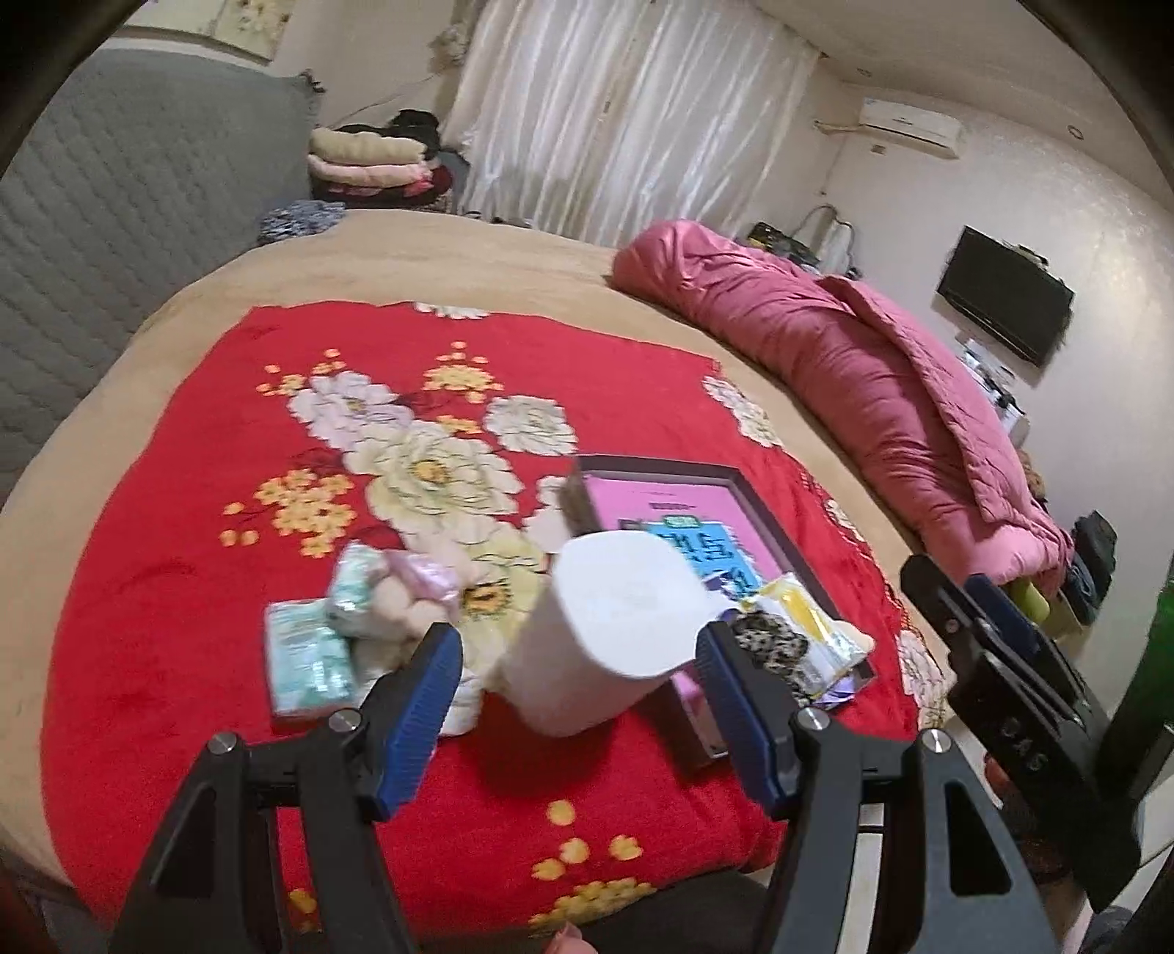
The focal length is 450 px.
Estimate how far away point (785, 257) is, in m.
2.750
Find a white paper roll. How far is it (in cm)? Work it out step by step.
Position in the image: (608, 630)
Opposite edges: (536, 600), (670, 675)
Span in the image = √((670 − 536)² + (675 − 600)²) = 154 px
Real span ≈ 7.8 cm
Distance = focal length × real span / span in the image = 450 × 7.8 / 154 = 22.8 cm
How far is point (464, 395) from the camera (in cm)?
53.1
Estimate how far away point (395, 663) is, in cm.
25.5
